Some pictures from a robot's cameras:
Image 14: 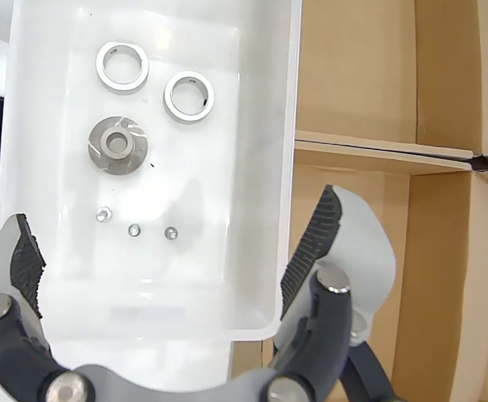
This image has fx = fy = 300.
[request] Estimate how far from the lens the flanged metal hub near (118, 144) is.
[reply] About 25.2 cm.
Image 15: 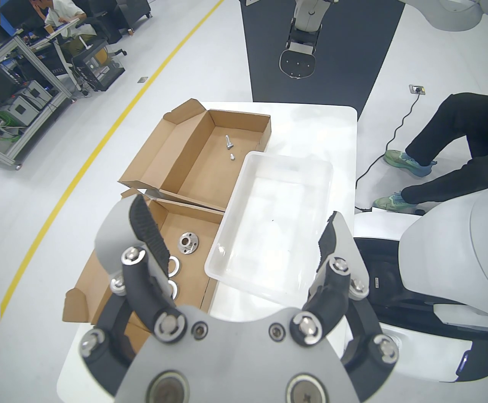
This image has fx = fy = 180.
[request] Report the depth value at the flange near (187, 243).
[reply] Looks like 46.8 cm.
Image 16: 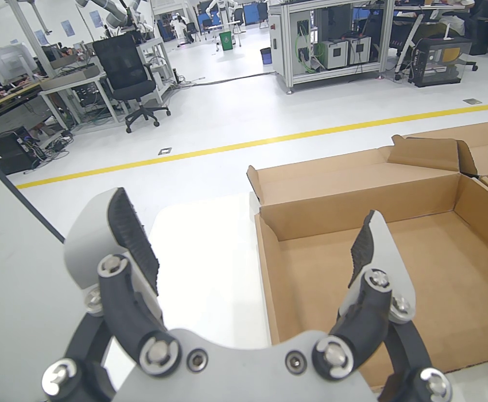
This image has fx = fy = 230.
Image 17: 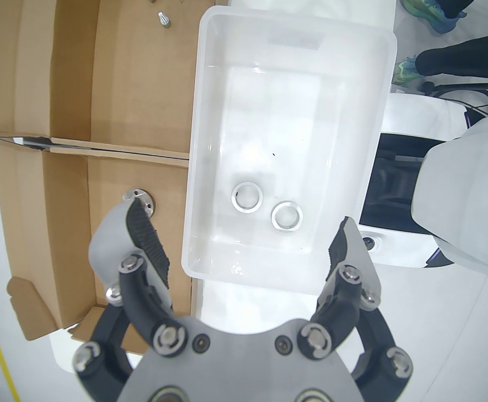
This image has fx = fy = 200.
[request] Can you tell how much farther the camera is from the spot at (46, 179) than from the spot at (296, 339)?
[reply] Around 20.7 cm deeper.
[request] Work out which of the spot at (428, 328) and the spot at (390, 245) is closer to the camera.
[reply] It's the spot at (390, 245).
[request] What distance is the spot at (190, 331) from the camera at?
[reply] Approximately 6.1 cm.
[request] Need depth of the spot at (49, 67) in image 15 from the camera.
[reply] 220.2 cm, roughly.
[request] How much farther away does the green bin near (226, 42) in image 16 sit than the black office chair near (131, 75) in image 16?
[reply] by 274.0 cm
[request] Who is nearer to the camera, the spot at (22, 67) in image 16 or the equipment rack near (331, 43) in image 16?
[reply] The equipment rack near (331, 43) in image 16 is closer.
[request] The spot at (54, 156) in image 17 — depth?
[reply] 27.1 cm from the camera.
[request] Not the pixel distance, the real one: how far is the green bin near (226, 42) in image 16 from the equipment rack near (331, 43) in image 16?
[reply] About 381.1 cm apart.
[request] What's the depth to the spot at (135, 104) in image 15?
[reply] Somewhere near 206.3 cm.
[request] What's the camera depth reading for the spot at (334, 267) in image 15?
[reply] 8.1 cm.
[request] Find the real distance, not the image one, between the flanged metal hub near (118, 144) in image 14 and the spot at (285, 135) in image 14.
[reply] Roughly 14.7 cm.
